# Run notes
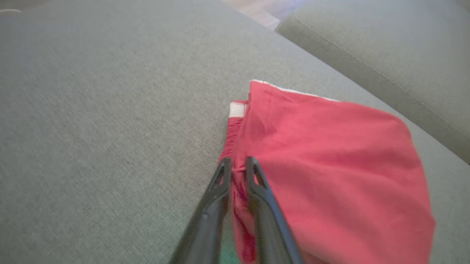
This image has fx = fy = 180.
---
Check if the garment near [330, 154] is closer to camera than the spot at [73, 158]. yes
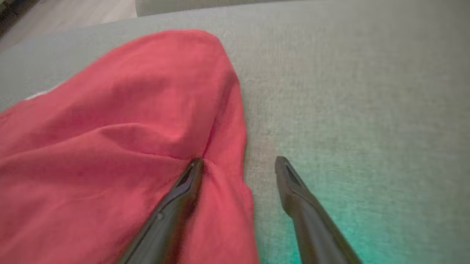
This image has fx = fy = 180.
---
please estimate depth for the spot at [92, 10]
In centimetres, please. about 131.5 centimeters
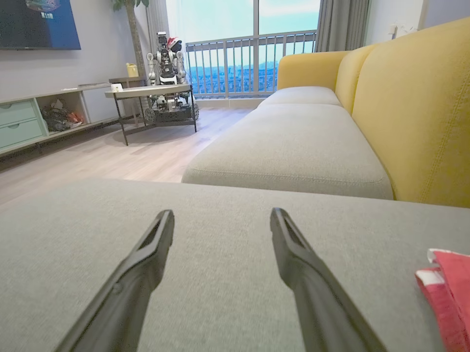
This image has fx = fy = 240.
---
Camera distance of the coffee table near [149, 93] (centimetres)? about 207.4 centimeters
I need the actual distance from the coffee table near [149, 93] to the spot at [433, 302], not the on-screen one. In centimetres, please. about 223.4 centimeters
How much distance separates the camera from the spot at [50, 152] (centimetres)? about 214.4 centimeters
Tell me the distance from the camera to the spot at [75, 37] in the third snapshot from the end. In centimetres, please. about 22.4 centimeters
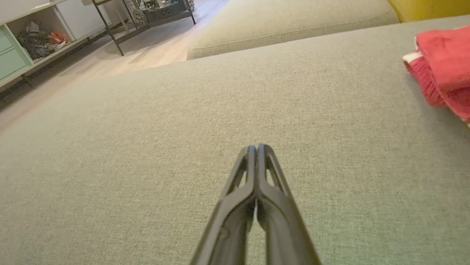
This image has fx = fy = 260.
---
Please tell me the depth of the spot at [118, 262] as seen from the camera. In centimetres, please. about 21.3 centimeters
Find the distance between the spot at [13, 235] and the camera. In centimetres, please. about 27.0 centimeters
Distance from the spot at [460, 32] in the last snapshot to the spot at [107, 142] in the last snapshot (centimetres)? about 38.3 centimeters
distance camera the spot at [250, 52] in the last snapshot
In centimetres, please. about 45.8 centimeters
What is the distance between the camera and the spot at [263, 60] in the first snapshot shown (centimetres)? about 25.4 centimeters
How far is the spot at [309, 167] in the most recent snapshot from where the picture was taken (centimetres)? about 21.4 centimeters
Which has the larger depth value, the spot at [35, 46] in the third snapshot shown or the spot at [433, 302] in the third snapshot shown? the spot at [35, 46] in the third snapshot shown
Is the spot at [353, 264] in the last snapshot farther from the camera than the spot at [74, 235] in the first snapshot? yes
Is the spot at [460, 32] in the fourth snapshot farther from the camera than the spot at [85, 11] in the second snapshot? no
